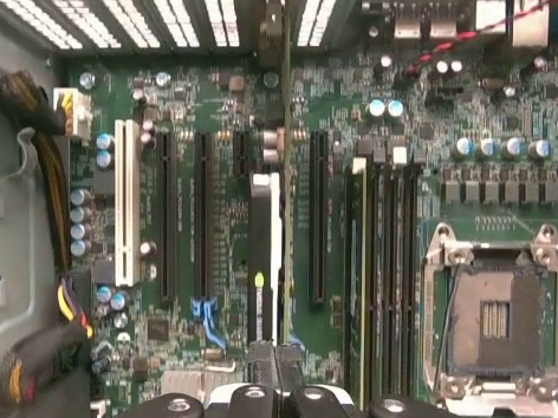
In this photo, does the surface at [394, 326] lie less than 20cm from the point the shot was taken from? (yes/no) no
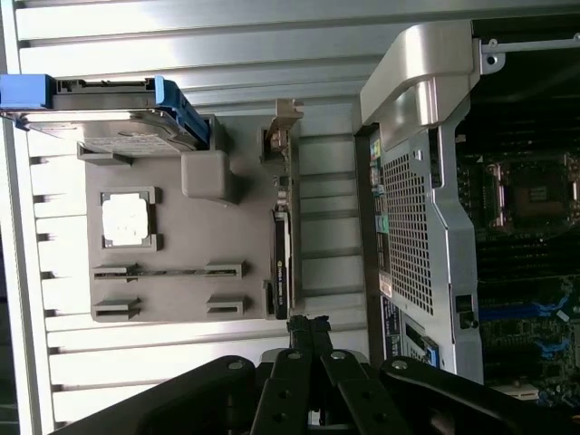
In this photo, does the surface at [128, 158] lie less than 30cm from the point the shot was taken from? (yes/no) no
